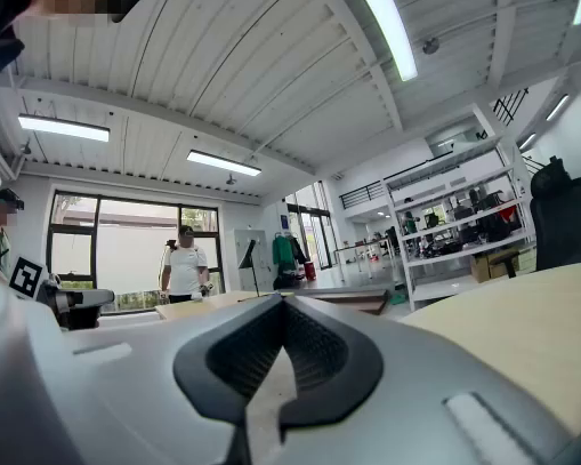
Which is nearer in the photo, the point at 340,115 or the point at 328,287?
the point at 340,115

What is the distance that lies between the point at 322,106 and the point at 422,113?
5.952 feet

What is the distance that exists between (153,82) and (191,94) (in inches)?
16.13

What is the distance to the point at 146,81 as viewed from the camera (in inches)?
38.18

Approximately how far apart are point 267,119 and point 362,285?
10.696 feet

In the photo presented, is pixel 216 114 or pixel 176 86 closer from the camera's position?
pixel 176 86

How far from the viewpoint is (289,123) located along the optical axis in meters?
2.045

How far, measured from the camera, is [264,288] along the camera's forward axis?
12.216ft

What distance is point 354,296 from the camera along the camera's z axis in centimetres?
280.2

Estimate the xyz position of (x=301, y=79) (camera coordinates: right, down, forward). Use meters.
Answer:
(0.131, -1.620, 1.417)

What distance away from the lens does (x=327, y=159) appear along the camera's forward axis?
127.30 inches

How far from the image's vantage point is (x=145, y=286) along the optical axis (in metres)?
2.726

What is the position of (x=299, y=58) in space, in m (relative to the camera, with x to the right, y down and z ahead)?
(0.097, -1.651, 1.170)

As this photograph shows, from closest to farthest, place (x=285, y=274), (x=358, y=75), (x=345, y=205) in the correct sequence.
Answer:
(x=358, y=75), (x=285, y=274), (x=345, y=205)

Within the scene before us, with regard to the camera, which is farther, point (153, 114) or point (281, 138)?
point (281, 138)

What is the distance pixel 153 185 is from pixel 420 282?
497.7 cm

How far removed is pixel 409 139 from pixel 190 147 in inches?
142.78

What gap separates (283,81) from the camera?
142.0cm

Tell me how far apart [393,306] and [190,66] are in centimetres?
379.7

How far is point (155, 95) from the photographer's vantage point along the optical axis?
115.4cm

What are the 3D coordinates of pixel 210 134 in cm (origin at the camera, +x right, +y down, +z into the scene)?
(-97.5, -117.5, 176.3)

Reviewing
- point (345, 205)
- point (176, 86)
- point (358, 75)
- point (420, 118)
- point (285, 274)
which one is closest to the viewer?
point (176, 86)

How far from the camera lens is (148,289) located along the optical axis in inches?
108.58
